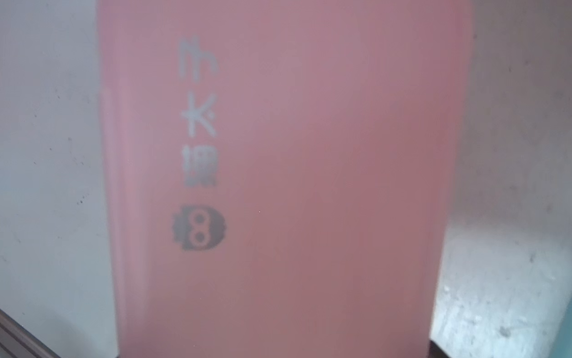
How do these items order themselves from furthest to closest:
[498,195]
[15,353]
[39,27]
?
1. [15,353]
2. [39,27]
3. [498,195]

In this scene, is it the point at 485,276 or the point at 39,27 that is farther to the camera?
the point at 39,27

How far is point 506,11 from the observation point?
0.13 metres

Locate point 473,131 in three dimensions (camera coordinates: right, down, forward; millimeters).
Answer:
(86, -20, 140)

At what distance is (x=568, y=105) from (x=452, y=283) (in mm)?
87

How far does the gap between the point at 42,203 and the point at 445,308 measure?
1.241ft

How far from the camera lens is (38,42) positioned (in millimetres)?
294

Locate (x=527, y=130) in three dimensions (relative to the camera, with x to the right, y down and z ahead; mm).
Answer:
(104, -19, 131)

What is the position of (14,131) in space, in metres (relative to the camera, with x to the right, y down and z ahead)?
(-0.292, -0.047, 0.332)

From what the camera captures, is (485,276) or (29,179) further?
(29,179)

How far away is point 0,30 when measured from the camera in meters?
0.32

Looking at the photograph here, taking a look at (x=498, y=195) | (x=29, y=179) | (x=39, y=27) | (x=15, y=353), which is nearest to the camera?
(x=498, y=195)

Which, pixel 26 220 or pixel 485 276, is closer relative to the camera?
pixel 485 276

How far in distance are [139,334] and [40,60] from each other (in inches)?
13.06

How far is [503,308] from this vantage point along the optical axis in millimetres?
141

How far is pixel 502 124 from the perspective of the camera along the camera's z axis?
0.14 metres

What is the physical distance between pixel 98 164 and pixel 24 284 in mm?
211

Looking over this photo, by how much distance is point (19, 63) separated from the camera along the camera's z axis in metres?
0.31

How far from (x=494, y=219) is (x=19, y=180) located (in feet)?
1.43

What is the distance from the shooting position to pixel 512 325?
0.14 m

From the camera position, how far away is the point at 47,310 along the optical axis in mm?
343

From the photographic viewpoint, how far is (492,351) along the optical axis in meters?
0.14
